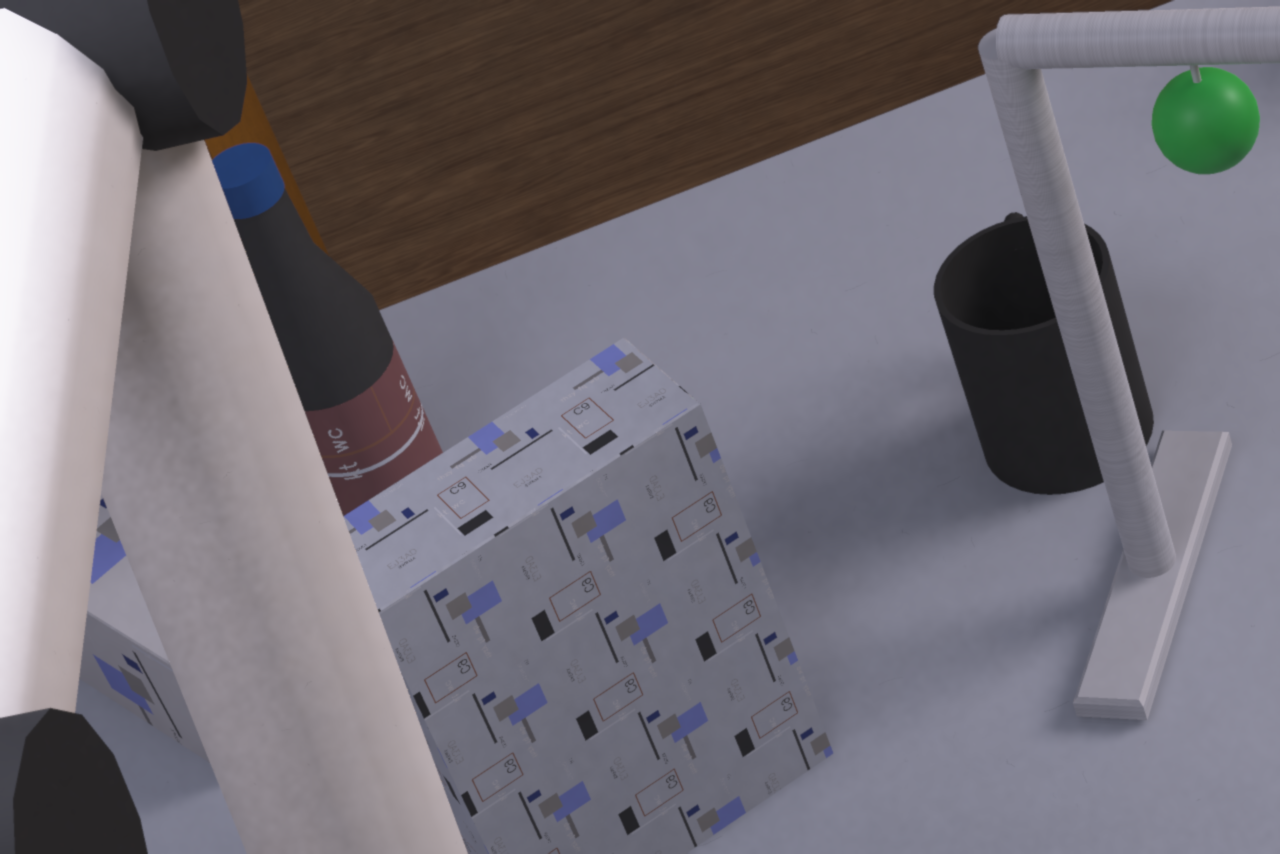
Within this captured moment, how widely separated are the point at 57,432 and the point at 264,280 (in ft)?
2.024

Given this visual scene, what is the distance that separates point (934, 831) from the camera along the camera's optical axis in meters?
1.496

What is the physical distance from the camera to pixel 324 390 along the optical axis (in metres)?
1.617

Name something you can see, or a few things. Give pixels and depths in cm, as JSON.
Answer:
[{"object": "ball", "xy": [1205, 121], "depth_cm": 135.6}, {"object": "box", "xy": [589, 623], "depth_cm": 143.8}]

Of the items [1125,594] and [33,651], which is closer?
[33,651]

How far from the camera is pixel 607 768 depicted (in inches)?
58.25

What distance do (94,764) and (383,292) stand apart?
242.2 cm

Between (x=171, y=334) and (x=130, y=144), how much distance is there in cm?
7.6

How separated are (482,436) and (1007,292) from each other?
30.5 cm

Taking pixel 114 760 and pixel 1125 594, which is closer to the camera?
pixel 114 760

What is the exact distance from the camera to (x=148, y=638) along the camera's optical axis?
161.0 cm

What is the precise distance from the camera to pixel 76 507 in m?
0.980

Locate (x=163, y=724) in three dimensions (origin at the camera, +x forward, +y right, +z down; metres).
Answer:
(1.664, -0.214, 0.134)

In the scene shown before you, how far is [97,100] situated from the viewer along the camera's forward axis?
41.45 inches

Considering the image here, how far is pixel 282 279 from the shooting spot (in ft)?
5.230

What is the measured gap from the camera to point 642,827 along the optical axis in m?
1.505

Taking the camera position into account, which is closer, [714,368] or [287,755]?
[287,755]

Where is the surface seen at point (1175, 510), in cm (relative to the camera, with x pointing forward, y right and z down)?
(157.3, 22.8, 3.5)
